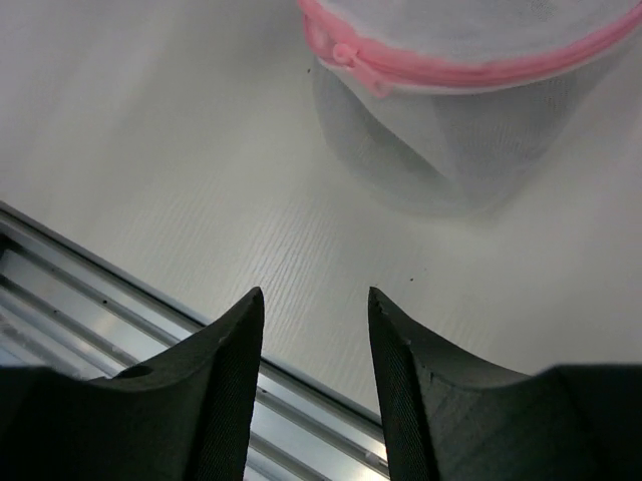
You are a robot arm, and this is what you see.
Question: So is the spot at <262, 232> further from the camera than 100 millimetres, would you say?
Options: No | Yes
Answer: Yes

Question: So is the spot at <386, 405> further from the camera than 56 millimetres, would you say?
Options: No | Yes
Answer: Yes

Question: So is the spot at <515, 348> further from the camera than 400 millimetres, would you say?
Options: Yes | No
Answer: No

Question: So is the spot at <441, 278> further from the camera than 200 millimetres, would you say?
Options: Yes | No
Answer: Yes

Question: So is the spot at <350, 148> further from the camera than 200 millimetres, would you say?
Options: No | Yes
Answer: Yes

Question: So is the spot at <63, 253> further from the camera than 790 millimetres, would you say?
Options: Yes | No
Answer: No

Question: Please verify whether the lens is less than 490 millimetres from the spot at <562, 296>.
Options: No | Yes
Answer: Yes

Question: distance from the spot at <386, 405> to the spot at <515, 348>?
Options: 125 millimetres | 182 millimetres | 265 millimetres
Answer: 182 millimetres

